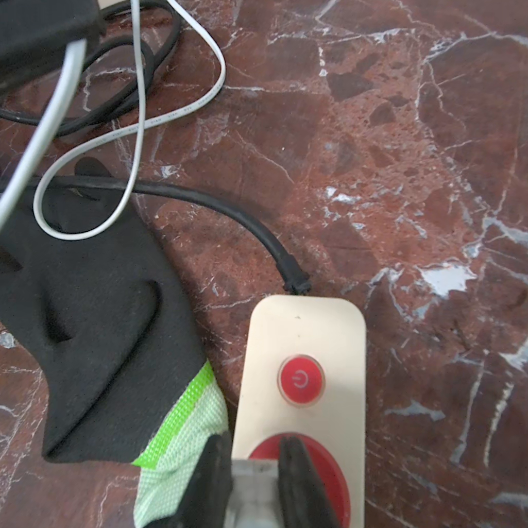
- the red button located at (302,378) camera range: 12.9 centimetres
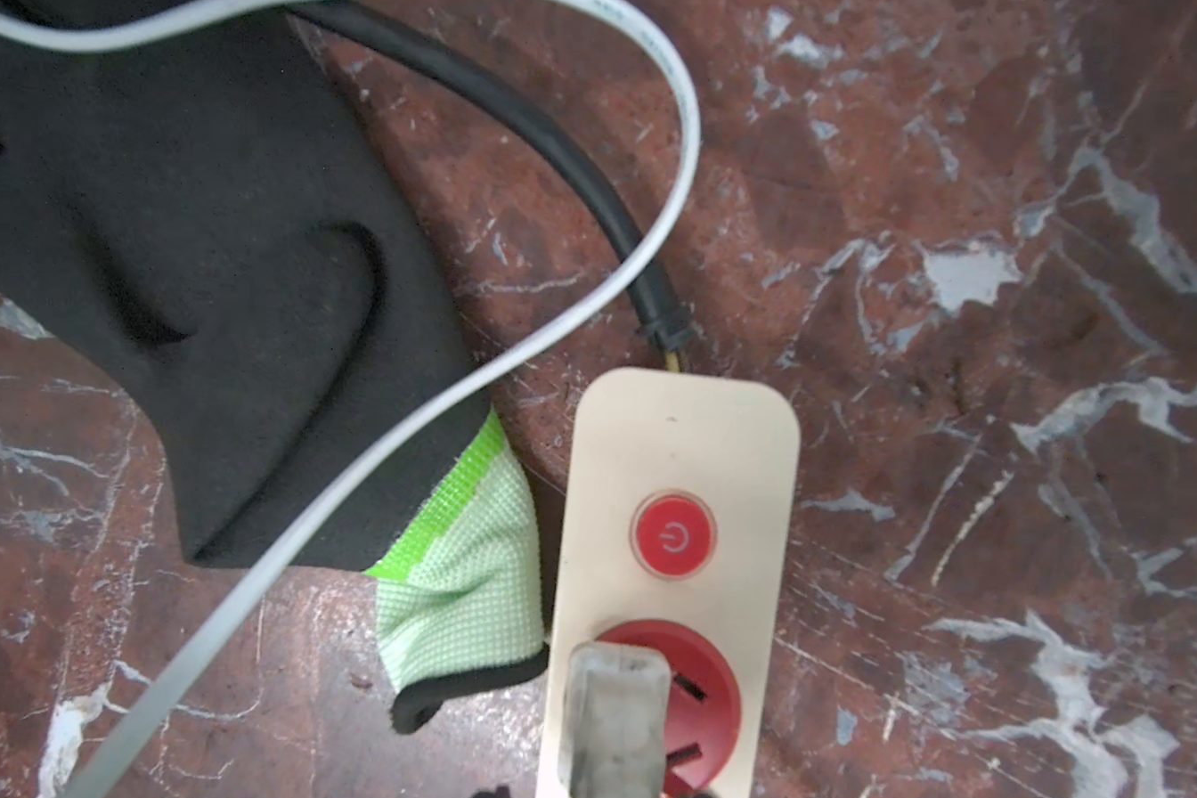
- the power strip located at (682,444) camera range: 12.1 centimetres
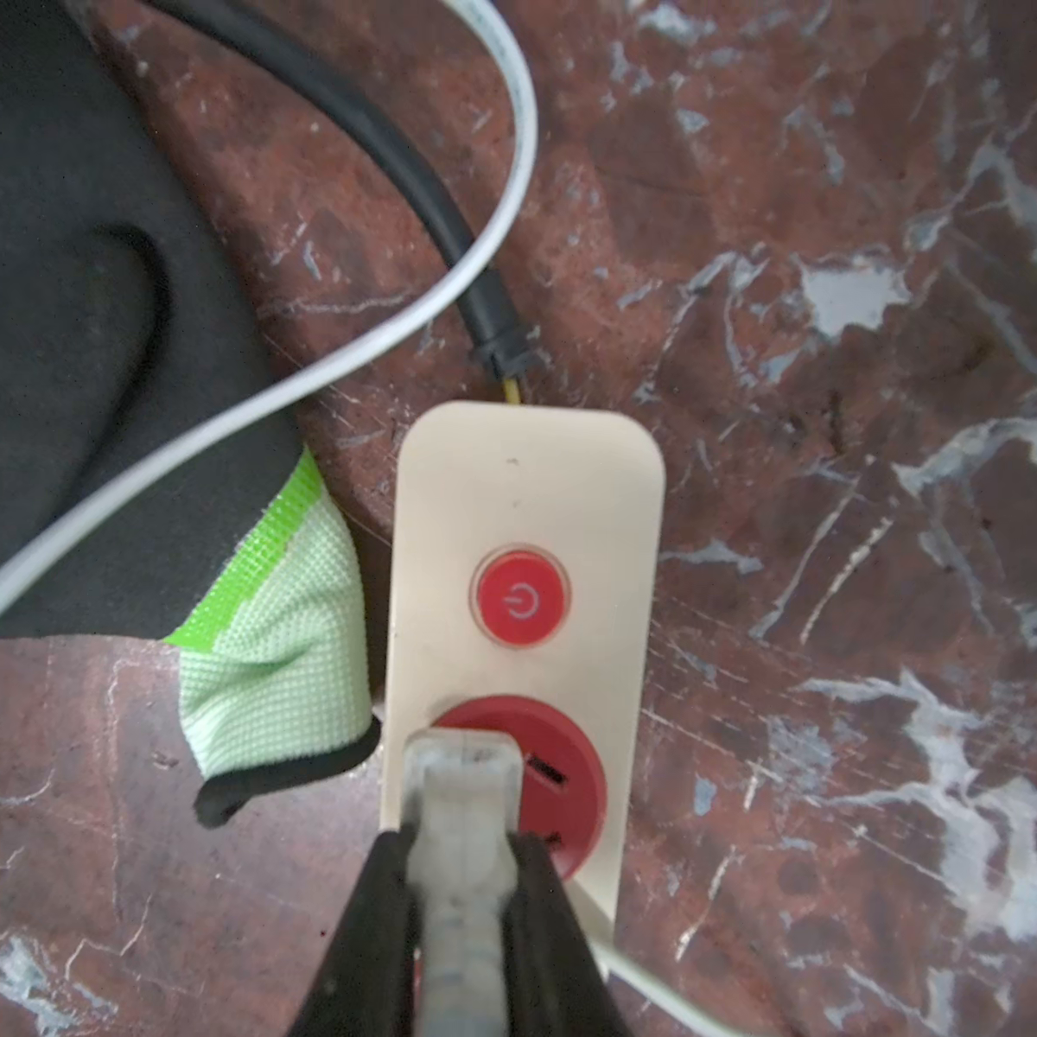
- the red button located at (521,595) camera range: 10.0 centimetres
